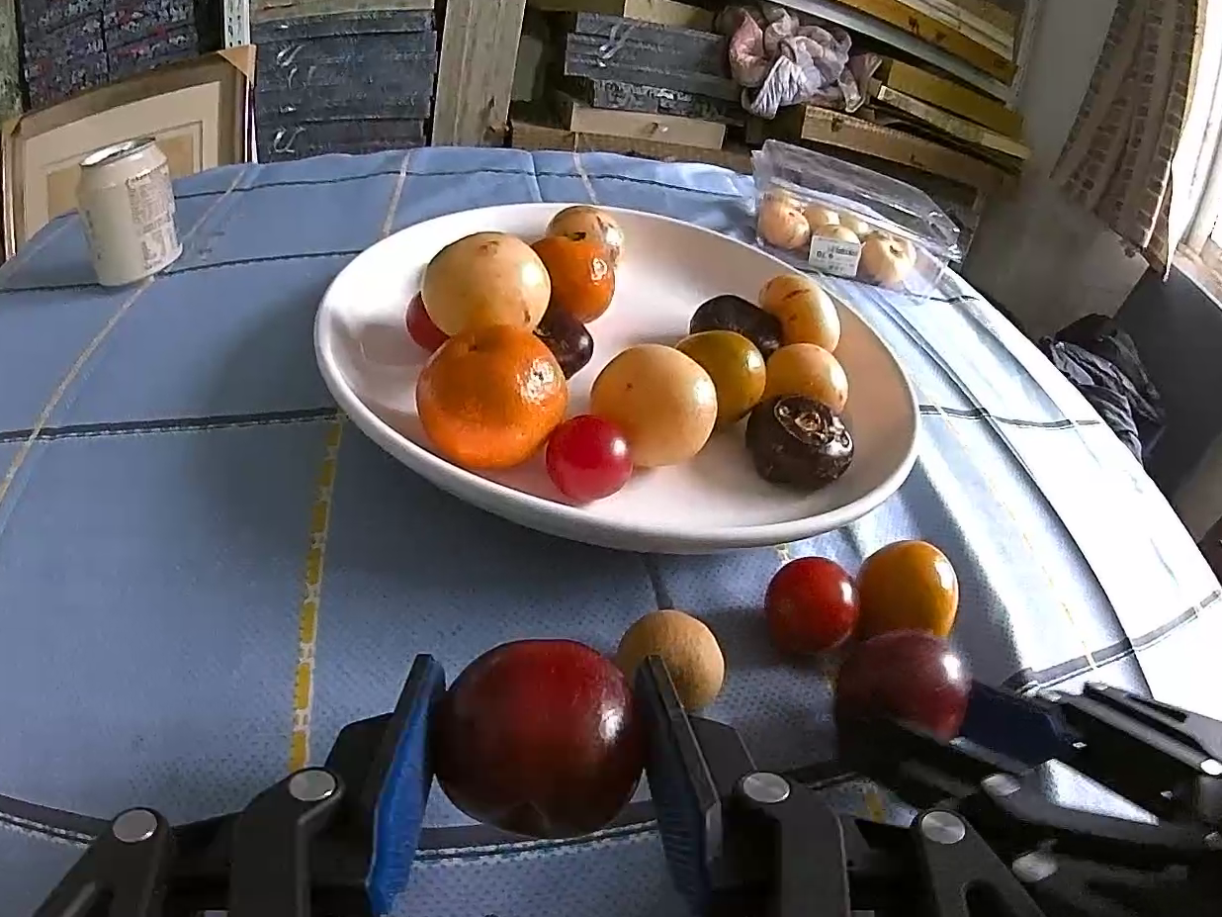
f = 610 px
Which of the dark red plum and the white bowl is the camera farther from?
the white bowl
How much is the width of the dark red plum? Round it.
around 0.04 meters
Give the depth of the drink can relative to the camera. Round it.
around 0.27 meters
